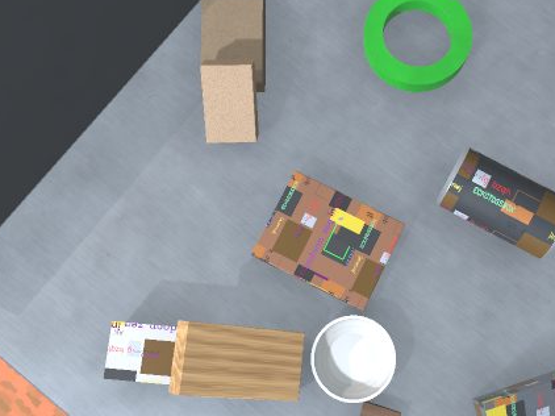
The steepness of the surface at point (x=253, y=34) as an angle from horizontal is 0 degrees.
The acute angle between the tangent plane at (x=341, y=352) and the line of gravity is 90 degrees.
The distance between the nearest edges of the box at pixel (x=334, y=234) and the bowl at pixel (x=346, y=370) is 0.6 cm.
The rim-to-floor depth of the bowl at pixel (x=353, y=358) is 1.7 cm.
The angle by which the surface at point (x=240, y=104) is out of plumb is 57 degrees.
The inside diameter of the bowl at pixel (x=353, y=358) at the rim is 7.7 cm.
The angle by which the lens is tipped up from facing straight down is 11 degrees.
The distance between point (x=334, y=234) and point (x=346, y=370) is 13.4 cm.
